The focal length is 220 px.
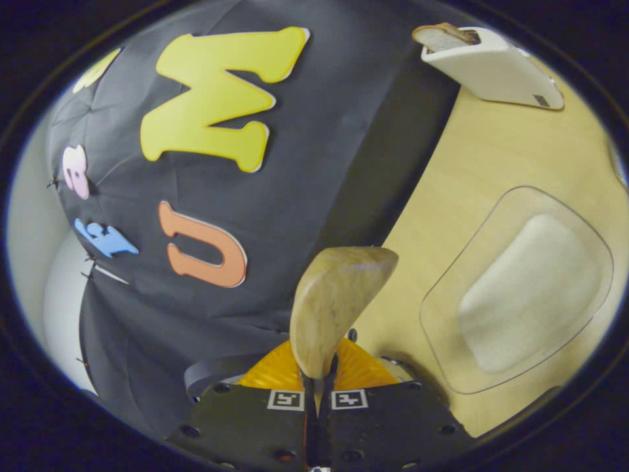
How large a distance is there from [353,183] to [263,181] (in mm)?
203

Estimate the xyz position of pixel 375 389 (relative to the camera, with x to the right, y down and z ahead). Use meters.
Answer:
(0.025, 0.068, 0.063)

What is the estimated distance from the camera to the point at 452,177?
0.37 meters

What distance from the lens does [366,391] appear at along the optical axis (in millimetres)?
62

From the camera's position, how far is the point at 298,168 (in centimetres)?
44.6

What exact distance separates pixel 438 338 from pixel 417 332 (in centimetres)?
5.8

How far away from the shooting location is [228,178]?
0.45 metres

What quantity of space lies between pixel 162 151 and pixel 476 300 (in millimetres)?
713

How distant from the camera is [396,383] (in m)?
0.07

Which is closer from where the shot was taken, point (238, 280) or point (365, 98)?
point (365, 98)

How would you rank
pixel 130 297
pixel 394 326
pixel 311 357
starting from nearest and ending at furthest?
pixel 311 357
pixel 394 326
pixel 130 297

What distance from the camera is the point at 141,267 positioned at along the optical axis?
2.036 feet

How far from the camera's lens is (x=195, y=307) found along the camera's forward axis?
656mm

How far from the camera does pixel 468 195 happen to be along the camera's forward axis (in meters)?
0.33

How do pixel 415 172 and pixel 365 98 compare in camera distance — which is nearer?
pixel 365 98

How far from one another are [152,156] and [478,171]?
0.71 metres

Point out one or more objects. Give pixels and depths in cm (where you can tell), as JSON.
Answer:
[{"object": "spoon", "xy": [337, 309], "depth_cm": 8.0}, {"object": "white chopstick holder", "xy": [491, 65]}]

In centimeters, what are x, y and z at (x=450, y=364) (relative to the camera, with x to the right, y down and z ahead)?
(24.3, 24.7, 25.7)
